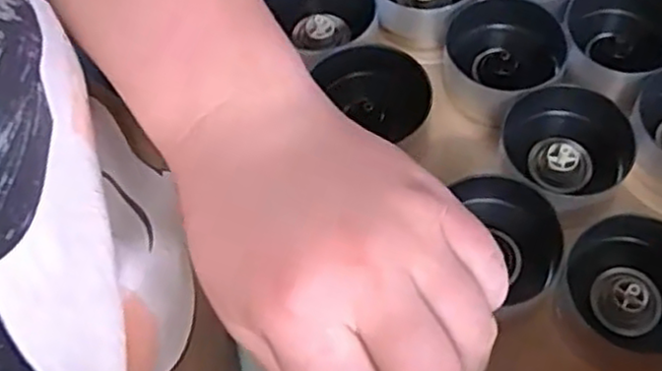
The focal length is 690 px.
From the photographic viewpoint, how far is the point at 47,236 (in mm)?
219

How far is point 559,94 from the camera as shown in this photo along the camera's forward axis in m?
0.335

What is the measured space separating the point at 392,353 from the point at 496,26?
233 mm

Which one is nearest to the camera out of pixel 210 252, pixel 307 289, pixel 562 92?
pixel 307 289

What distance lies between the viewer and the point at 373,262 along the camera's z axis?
20.2cm

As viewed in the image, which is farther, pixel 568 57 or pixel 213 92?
pixel 568 57

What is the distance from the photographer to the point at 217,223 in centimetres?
22.2

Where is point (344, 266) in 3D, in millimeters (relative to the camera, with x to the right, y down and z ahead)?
(4, 23, 200)

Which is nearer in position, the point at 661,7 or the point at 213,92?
the point at 213,92

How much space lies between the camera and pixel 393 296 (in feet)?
0.667

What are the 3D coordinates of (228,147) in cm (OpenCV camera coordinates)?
(-3.2, -1.2, 22.9)

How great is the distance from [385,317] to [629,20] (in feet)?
0.866

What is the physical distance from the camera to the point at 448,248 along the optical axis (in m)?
0.218

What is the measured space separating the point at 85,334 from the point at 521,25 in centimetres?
26.4

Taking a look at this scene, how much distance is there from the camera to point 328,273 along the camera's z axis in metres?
0.199

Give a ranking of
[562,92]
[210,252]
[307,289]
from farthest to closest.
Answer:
[562,92] → [210,252] → [307,289]

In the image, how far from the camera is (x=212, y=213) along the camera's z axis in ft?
0.737

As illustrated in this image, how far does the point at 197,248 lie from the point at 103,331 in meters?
0.039

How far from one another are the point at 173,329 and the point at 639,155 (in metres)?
0.225

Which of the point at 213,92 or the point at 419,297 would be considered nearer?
the point at 419,297

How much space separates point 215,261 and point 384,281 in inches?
2.25

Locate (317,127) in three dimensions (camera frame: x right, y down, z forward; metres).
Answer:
(-0.004, -0.020, 0.238)

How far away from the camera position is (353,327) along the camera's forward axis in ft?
0.662
